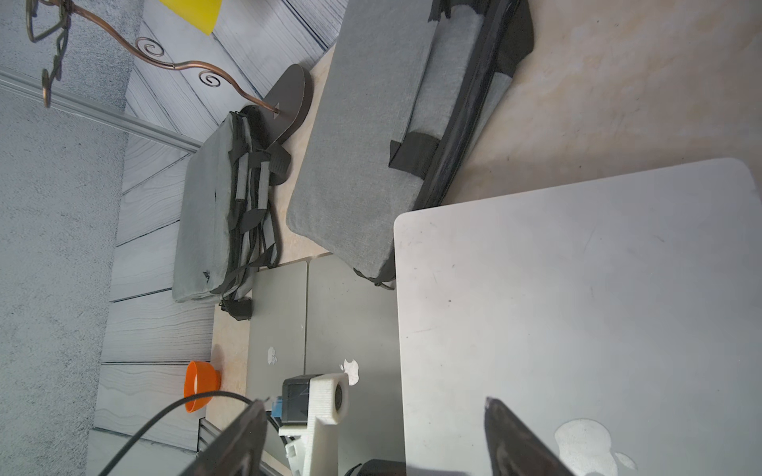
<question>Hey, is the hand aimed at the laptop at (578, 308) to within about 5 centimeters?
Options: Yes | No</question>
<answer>No</answer>
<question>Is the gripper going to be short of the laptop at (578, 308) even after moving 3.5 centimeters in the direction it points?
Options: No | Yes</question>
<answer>Yes</answer>
